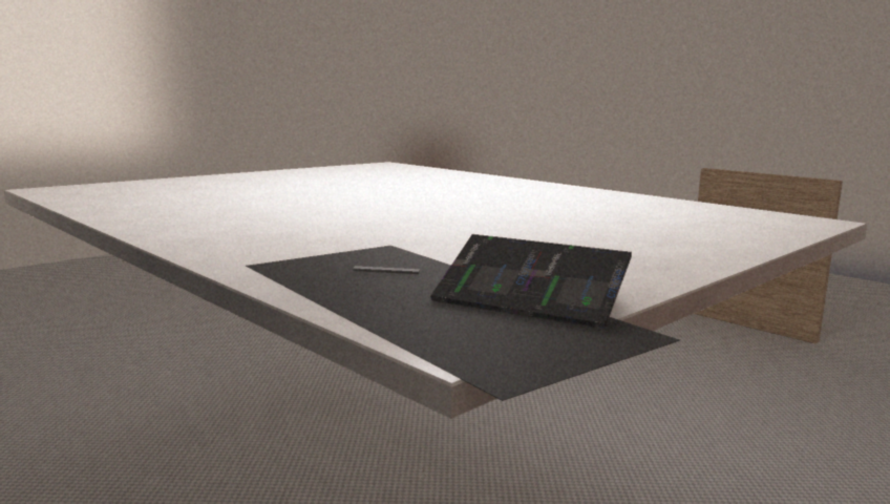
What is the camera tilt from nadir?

77°

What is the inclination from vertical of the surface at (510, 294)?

65°

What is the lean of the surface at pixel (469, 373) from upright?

90°

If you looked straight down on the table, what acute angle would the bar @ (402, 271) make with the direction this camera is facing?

83°

